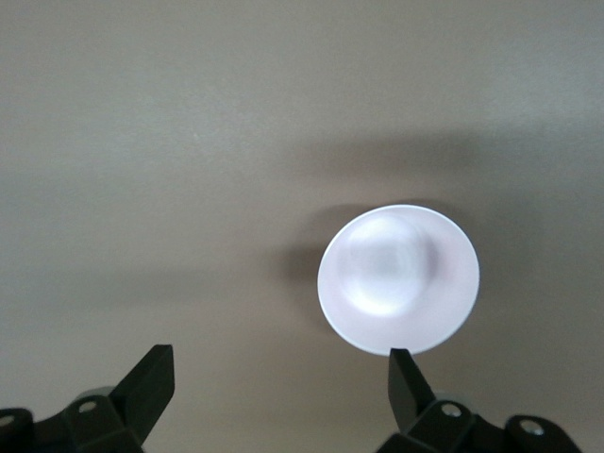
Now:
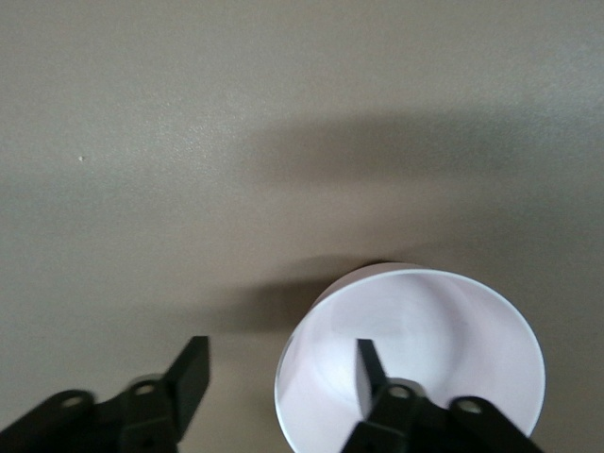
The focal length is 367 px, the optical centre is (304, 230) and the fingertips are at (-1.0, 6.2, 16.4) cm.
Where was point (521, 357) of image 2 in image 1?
[468, 266]
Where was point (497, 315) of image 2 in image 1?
[454, 240]
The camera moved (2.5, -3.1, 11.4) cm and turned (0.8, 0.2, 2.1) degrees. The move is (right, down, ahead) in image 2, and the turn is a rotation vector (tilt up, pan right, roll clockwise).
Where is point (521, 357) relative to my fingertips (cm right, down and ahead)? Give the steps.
In image 1: (468, 266)
Lens distortion: small
Corrected for the turn = (468, 266) rotated by (-0.8, -0.2, -2.1) degrees = (468, 265)
Disparity in y = 265 − 357 = -92 px
Pixels from centre = 265 − 230 = 35 px
Depth = (focal length × move down − pixels from centre × move ahead) / disparity = (367 × (-3.1) − 35 × 11.4) / (-92) = (-1137.7 − 399) / (-92) = -1536.7 / (-92) = 16.7 cm
Right of the camera = (x − centre x) × depth / focal length = (521 − 304) × 16.7 / 367 = 9.9 cm
Down from the camera = (y − centre y) × depth / focal length = (357 − 230) × 16.7 / 367 = 5.8 cm
From the fingertips = (right, down, depth) − fingertips = (9.9, 5.8, 16.7) − (-1.0, 6.2, 16.4) = (10.9, -0.4, 0.3) cm
Would closing now pinch that exact spot? no
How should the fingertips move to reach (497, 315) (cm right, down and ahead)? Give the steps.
In image 1: (454, 240)
Lens distortion: small
Corrected for the turn = (454, 240) rotated by (-0.8, -0.2, -2.1) degrees = (453, 240)
Disparity in y = 240 − 315 = -75 px
Pixels from centre = 240 − 230 = 10 px
Depth = (focal length × move down − pixels from centre × move ahead) / disparity = (367 × (-3.1) − 10 × 11.4) / (-75) = (-1137.7 − 114) / (-75) = -1251.7 / (-75) = 16.7 cm
Right of the camera = (x − centre x) × depth / focal length = (497 − 304) × 16.7 / 367 = 8.8 cm
Down from the camera = (y − centre y) × depth / focal length = (315 − 230) × 16.7 / 367 = 3.9 cm
From the fingertips = (right, down, depth) − fingertips = (8.8, 3.9, 16.7) − (-1.0, 6.2, 16.4) = (9.8, -2.3, 0.3) cm
Would closing now pinch that exact spot? no
